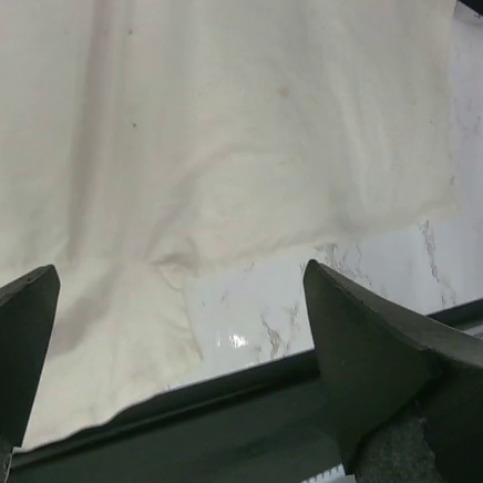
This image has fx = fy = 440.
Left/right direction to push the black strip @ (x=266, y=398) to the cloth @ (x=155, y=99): left.
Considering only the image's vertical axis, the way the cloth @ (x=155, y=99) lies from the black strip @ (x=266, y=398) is up.
